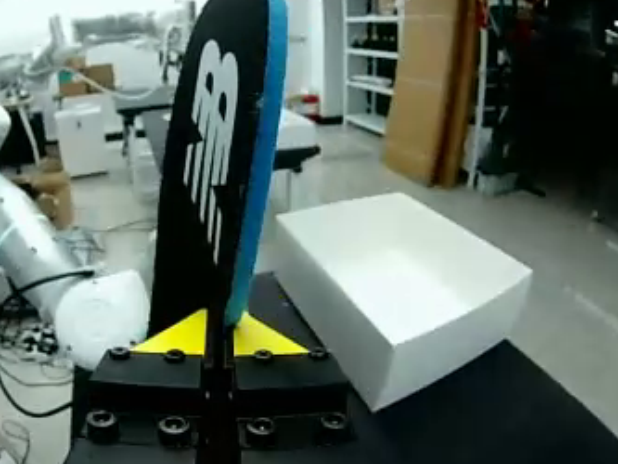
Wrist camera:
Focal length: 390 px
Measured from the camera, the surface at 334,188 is 333.2 cm away.
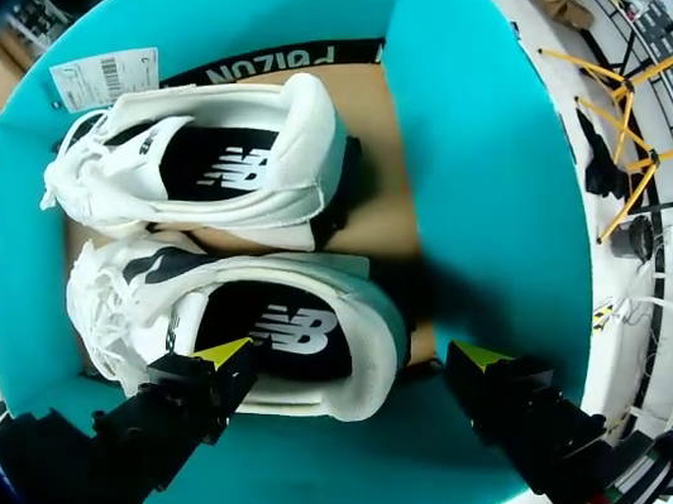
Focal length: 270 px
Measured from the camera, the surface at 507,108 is 7.3 cm away.
